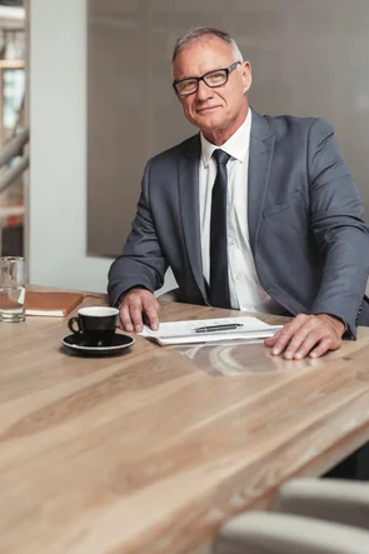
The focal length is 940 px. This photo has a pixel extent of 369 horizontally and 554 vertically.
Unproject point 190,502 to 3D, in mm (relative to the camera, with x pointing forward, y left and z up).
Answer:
(1185, -8, -279)

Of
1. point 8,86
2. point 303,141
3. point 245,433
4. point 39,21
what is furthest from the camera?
point 8,86

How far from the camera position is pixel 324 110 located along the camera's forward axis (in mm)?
3782

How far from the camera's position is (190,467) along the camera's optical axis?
1308mm

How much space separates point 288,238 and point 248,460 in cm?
140

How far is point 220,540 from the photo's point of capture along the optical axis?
115 centimetres

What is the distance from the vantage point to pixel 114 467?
1.30 m

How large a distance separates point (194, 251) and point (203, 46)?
0.57 m

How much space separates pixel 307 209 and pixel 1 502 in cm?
168

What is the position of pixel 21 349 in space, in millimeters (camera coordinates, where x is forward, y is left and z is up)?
(1964, 337, -150)

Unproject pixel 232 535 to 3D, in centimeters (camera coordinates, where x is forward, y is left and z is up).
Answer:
(113, -6, -31)

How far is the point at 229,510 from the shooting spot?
1.22 m

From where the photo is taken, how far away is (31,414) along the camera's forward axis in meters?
1.52

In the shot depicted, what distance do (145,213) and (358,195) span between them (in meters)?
0.63

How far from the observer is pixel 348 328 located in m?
2.12

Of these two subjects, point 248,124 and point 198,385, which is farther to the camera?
point 248,124

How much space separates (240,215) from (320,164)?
0.89 ft

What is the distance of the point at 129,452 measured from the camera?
1.36 m

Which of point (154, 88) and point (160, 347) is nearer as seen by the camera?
point (160, 347)

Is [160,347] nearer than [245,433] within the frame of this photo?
No

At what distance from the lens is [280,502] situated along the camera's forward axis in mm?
1280

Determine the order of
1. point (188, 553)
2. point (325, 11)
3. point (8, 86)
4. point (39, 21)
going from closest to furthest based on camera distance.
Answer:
point (188, 553) < point (325, 11) < point (39, 21) < point (8, 86)

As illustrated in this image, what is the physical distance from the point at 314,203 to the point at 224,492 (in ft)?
4.98
